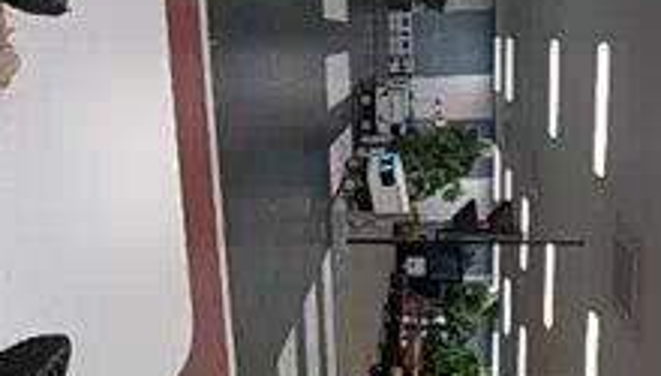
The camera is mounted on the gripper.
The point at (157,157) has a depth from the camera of 57 centimeters.
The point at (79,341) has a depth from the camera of 46 centimeters.
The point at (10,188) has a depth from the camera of 40 centimeters.
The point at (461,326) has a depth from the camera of 1357 centimeters.
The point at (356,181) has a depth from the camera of 793 centimeters.
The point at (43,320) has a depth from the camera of 43 centimeters.
